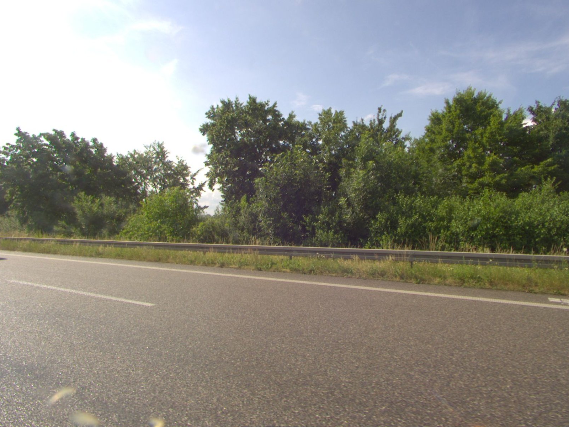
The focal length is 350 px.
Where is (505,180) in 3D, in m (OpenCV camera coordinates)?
(9.04, -1.28, 14.36)

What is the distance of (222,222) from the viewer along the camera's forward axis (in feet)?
58.1

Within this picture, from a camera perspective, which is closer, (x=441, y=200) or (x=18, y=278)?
(x=18, y=278)

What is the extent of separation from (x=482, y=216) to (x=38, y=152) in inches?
1244

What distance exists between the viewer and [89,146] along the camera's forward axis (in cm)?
2938

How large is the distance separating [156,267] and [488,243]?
11.2m

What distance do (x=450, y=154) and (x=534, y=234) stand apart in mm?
9033

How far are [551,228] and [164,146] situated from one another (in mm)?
32285

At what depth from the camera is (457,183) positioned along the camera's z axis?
1710cm

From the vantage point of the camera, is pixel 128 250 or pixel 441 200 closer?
pixel 441 200

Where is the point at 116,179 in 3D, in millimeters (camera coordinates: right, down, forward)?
(-14873, -2906, 30968)

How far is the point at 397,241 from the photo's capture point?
497 inches

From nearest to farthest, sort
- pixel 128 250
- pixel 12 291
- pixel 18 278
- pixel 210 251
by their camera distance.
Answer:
pixel 12 291
pixel 18 278
pixel 210 251
pixel 128 250

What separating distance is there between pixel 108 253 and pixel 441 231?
573 inches

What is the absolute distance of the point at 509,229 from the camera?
11.1 metres

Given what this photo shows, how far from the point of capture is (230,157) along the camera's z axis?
21.2 m

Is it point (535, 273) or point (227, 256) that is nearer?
point (535, 273)

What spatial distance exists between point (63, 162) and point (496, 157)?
1238 inches

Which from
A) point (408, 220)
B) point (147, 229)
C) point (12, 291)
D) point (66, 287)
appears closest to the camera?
point (12, 291)

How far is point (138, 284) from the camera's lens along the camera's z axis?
871 cm

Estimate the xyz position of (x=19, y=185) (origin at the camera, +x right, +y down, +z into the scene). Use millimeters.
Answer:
(-21975, -2239, 28952)

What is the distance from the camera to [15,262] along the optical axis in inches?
547

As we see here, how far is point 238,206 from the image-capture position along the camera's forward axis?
63.4ft
